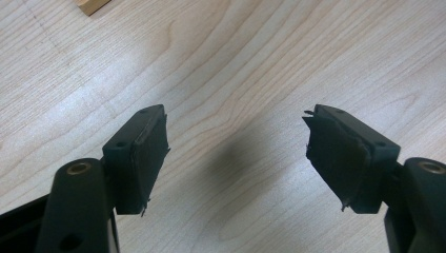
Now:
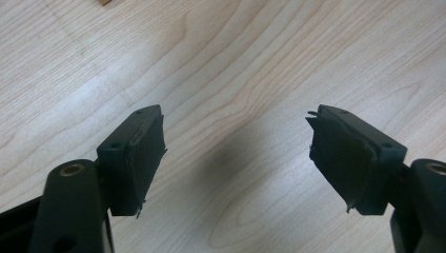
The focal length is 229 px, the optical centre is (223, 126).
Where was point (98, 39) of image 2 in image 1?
[83, 50]
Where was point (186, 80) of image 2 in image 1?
[170, 91]
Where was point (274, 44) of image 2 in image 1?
[260, 54]
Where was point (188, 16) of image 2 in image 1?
[173, 25]
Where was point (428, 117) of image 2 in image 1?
[425, 130]
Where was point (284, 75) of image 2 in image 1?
[271, 85]
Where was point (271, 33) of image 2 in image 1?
[258, 41]
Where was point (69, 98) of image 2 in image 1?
[55, 109]
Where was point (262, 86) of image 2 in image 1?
[247, 98]
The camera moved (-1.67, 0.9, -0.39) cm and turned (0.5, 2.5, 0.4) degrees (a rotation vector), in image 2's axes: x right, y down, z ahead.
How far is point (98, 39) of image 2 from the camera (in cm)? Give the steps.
In image 1: (83, 50)
Lens distortion: small
Without the rotation = (83, 50) rotated by (-0.5, -2.5, -0.4) degrees = (69, 51)
Parallax in x = 69 − 98 = -29 px
Pixels from centre = 69 − 223 = -154 px
Depth = (focal length × move right − pixels from centre × move ahead) ÷ parallax = (229 × (-1.67) − (-154) × (-0.39)) ÷ (-29) = (-382.43 − 60.06) ÷ (-29) = -442.49 ÷ (-29) = 15.3 cm
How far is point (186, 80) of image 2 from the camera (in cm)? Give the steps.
In image 1: (170, 91)
Lens distortion: small
Without the rotation = (170, 91) rotated by (-0.5, -2.5, -0.4) degrees = (159, 93)
Parallax in x = 159 − 186 = -27 px
Pixels from centre = 159 − 223 = -64 px
Depth = (focal length × move right − pixels from centre × move ahead) ÷ parallax = (229 × (-1.67) − (-64) × (-0.39)) ÷ (-27) = (-382.43 − 24.96) ÷ (-27) = -407.39 ÷ (-27) = 15.1 cm
